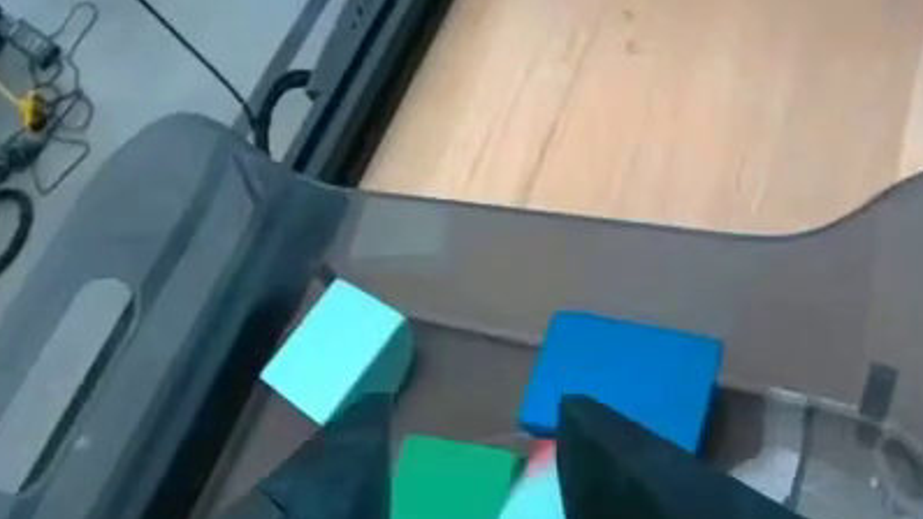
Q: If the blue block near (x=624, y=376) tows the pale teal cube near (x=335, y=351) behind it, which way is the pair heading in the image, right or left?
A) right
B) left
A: A
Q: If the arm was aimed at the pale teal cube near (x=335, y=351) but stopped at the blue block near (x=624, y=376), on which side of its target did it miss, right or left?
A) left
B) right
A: B
